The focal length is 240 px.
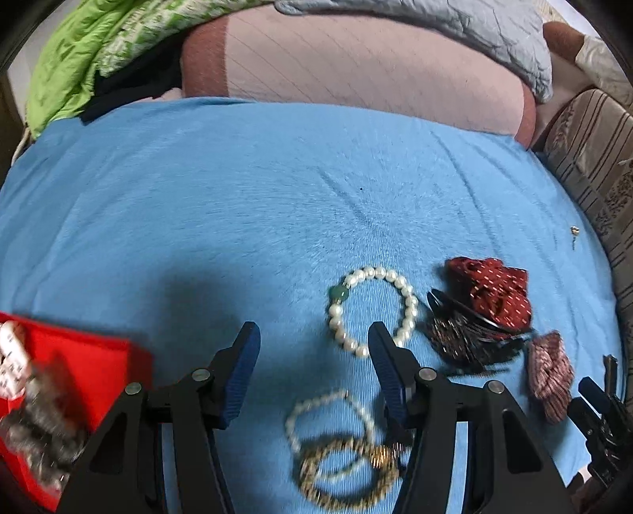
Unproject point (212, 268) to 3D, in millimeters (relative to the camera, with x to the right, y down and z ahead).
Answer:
(-76, 3, 169)

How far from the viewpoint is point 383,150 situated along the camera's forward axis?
26.6 centimetres

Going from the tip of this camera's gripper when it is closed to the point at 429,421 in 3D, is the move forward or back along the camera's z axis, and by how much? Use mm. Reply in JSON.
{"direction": "back", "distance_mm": 78}

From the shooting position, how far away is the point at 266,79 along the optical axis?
306mm

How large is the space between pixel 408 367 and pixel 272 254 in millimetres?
129

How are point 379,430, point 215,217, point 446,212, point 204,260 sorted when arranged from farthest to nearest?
point 446,212 > point 215,217 > point 204,260 > point 379,430

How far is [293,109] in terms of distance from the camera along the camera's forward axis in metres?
0.30

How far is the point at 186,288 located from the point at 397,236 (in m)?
0.17

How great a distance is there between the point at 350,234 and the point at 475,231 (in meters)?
0.14

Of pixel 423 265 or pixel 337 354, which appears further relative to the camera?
pixel 423 265

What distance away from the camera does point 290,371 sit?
0.465 ft

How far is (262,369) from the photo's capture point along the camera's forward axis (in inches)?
5.52

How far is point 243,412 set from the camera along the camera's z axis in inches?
4.91

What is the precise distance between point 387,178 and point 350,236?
3.68 inches

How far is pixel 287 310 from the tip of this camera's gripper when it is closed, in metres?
0.04

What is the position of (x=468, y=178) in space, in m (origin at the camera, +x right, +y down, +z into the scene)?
(0.204, -0.113, 0.262)

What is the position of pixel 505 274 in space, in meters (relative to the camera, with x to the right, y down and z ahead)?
(0.149, 0.008, 0.147)

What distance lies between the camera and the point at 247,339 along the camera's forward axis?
0.10 m

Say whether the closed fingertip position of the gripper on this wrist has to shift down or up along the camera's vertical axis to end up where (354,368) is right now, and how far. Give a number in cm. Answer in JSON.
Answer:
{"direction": "down", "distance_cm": 3.3}

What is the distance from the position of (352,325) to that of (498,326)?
10.6 cm

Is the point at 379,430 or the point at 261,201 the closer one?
the point at 379,430

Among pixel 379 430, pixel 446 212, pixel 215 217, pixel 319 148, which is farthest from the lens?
pixel 319 148

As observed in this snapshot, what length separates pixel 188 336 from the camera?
0.14 meters

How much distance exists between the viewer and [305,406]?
5.15 inches

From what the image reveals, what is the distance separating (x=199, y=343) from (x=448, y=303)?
0.17 m

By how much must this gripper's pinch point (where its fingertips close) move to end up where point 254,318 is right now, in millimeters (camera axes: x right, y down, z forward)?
(-40, 1, 25)

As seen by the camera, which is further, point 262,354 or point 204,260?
point 204,260
